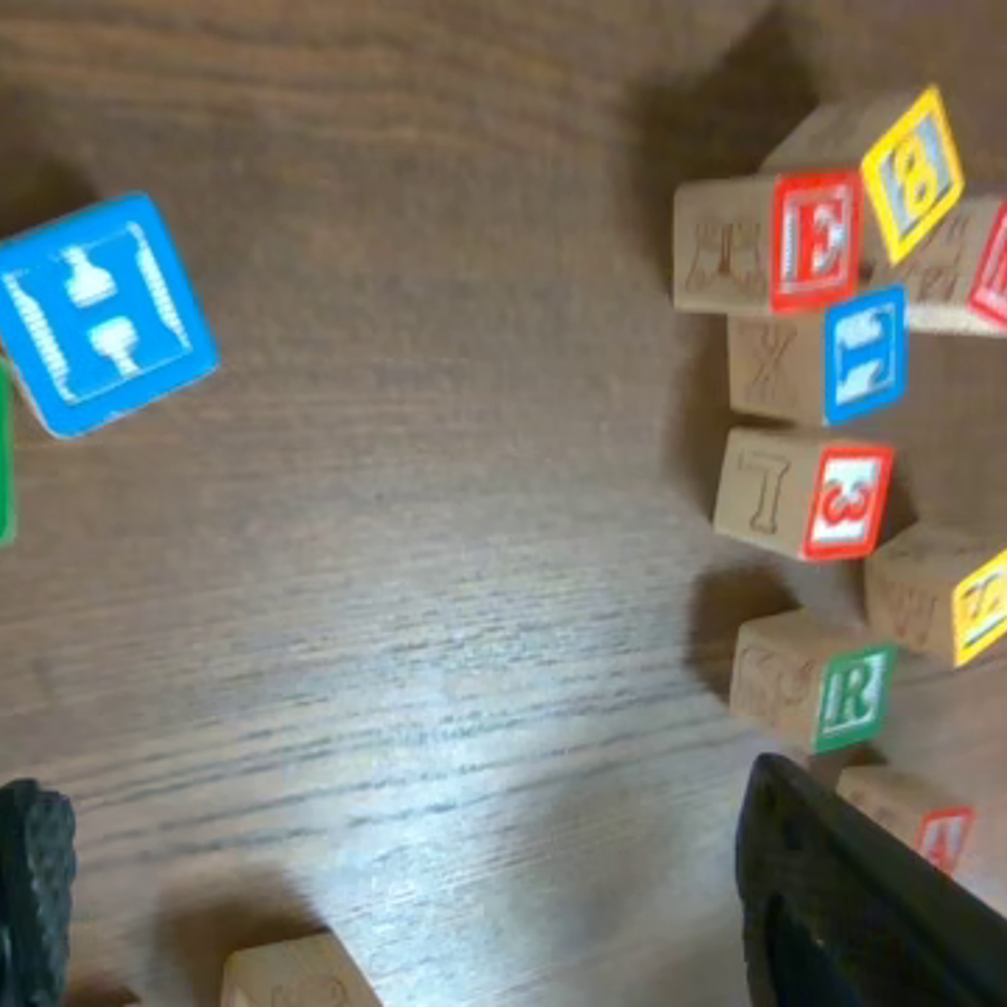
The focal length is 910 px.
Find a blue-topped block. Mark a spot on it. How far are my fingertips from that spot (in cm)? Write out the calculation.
Where the fingertips would meet: pixel (363, 827), depth ~ 9.5 cm
Blue-topped block: pixel (82, 289), depth ~ 14.0 cm
Ahead = object depth - fingertip depth = 14.0 - 9.5 = 4.5 cm
Right of the fingertips ~ -4.4 cm
Down from the fingertips ~ -6.7 cm
Distance = sqrt(ahead**2 + right**2 + down**2) = sqrt(4.5**2 + (-4.4)**2 + (-6.7)**2) = 9.2 cm
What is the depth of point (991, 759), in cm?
37.1
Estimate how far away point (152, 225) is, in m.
0.14
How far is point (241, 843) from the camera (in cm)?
21.4
